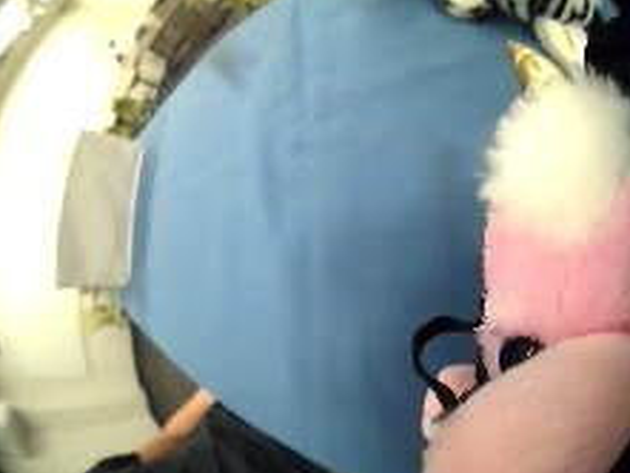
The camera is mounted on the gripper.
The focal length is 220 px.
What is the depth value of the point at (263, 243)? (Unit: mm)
157 millimetres

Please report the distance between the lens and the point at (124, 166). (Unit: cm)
33.0 centimetres

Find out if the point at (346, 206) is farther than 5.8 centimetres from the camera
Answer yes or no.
Yes

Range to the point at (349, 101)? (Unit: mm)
130 millimetres

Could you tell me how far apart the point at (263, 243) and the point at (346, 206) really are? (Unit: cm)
6.6 centimetres

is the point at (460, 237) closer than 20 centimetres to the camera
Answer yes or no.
Yes

